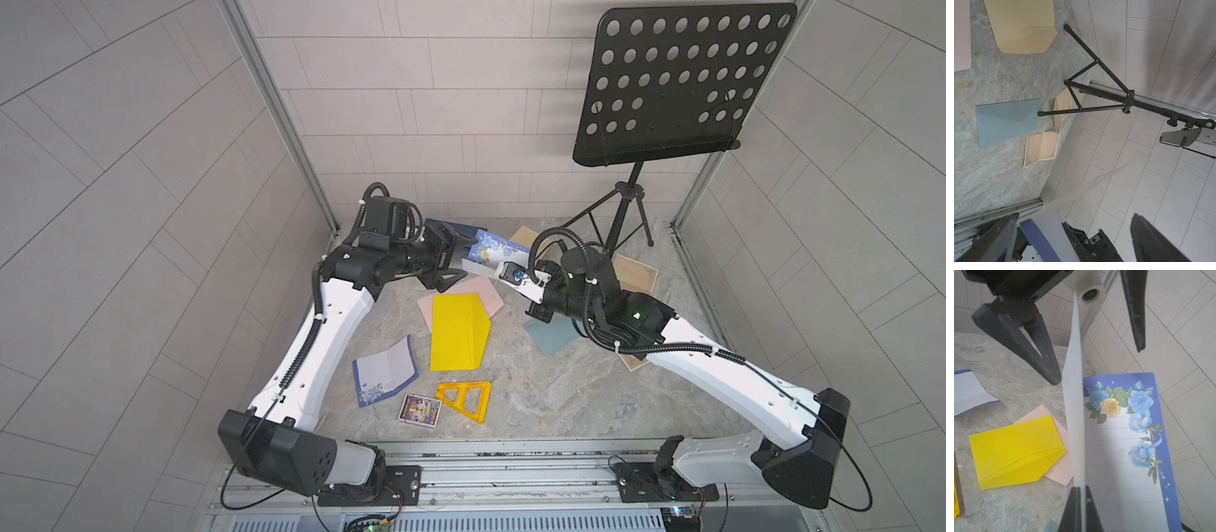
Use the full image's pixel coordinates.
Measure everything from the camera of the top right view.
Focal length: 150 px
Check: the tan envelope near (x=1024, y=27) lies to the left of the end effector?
Yes.
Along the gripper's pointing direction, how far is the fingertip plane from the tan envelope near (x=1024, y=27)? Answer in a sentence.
The forward distance from the fingertips along the tool axis to the tan envelope near (x=1024, y=27) is 0.387 meters.
